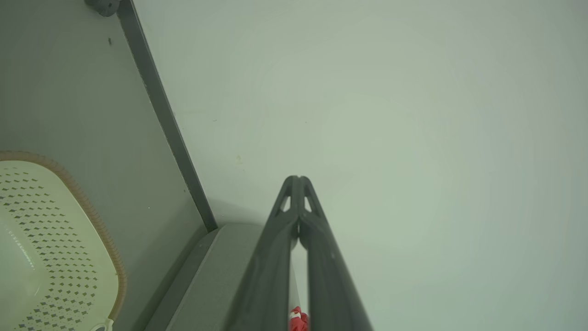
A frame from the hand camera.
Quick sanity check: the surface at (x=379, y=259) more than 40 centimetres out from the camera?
Yes.

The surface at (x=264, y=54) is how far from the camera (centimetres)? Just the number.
54.6

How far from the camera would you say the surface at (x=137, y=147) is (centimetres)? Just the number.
58.9

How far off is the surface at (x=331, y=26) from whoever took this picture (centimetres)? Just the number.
50.2

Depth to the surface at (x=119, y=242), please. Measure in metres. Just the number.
0.524

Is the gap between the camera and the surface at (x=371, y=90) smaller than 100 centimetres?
Yes.

